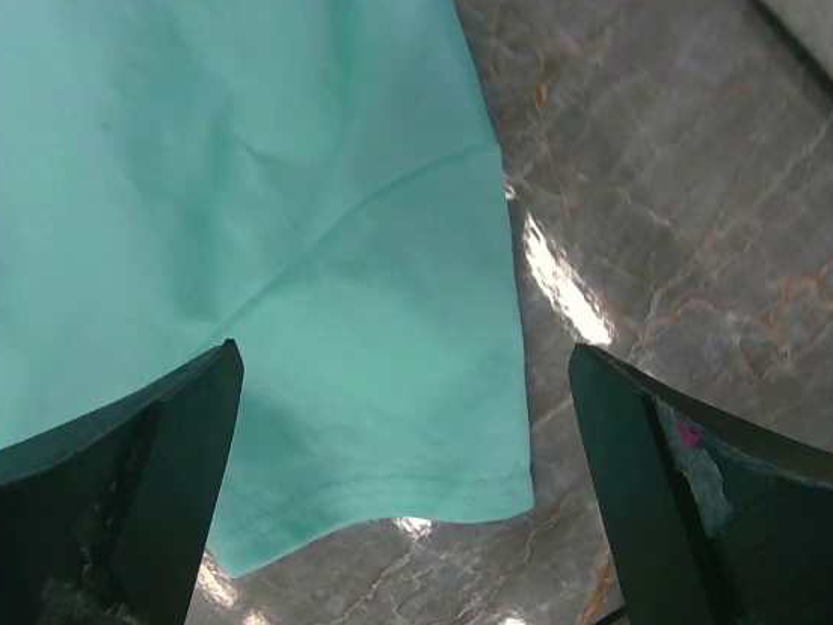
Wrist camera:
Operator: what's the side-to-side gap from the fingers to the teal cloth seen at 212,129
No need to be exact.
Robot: Looks like 3 in to the left.
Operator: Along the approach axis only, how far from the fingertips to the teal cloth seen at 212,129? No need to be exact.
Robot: Roughly 4 in.
